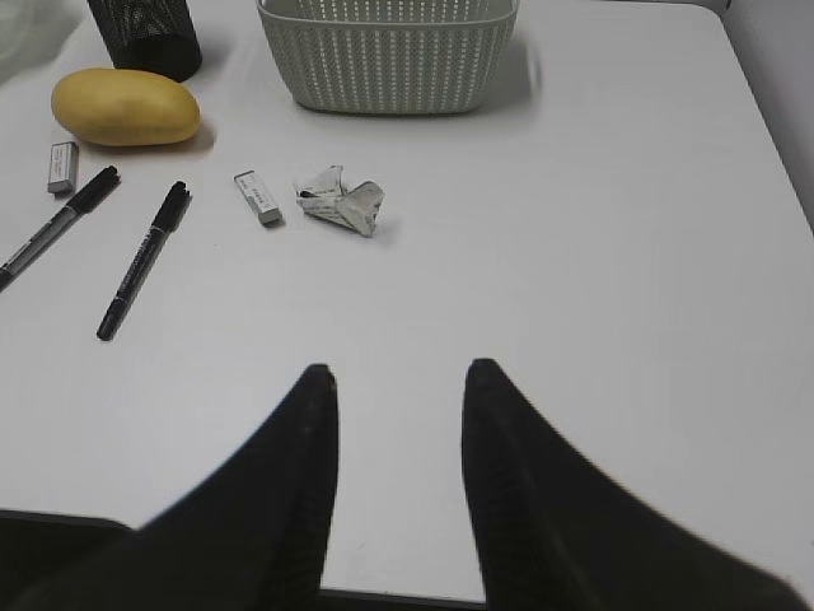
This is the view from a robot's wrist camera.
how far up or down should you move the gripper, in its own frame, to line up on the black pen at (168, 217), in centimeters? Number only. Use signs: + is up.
-7.1

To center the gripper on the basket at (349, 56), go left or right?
left

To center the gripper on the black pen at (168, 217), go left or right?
left

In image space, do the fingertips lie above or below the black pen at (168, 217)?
Below.

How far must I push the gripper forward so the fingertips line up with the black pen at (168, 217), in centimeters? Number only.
33.7

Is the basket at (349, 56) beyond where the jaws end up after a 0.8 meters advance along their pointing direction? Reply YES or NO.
NO.

